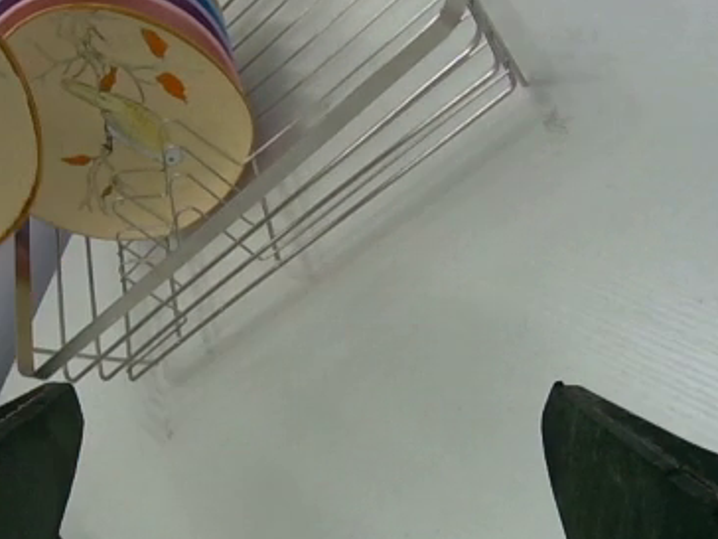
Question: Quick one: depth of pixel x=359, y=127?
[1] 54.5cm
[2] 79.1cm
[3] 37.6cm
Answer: [1] 54.5cm

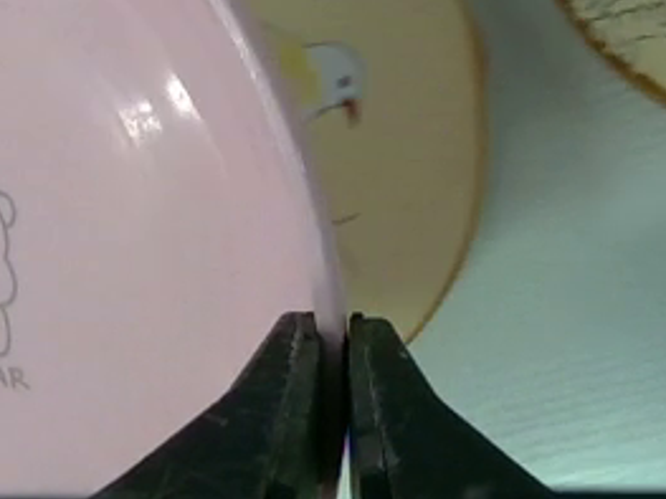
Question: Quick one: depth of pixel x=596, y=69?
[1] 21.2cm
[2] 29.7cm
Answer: [2] 29.7cm

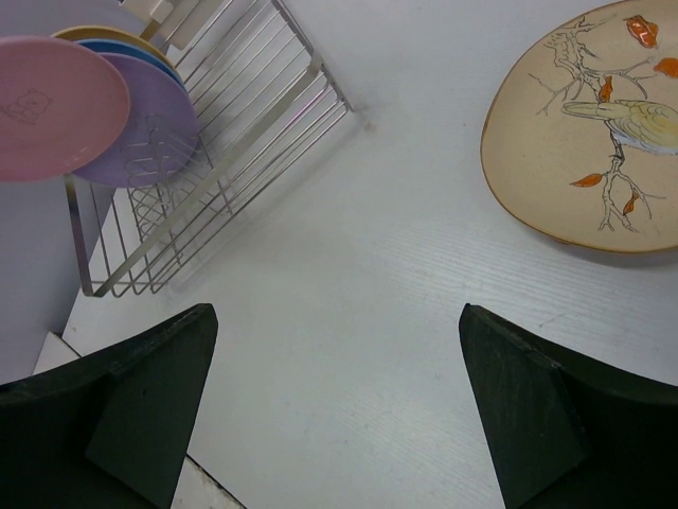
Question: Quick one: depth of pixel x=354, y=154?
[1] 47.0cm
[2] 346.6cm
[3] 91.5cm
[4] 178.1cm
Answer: [1] 47.0cm

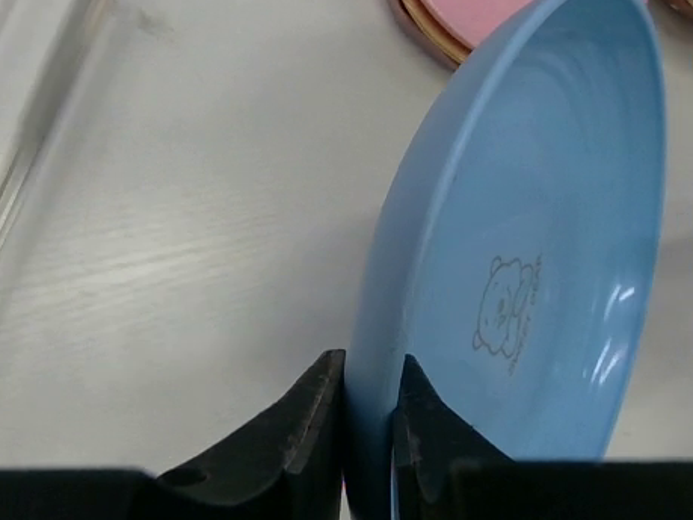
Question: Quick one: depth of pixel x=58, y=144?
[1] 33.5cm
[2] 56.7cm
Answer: [1] 33.5cm

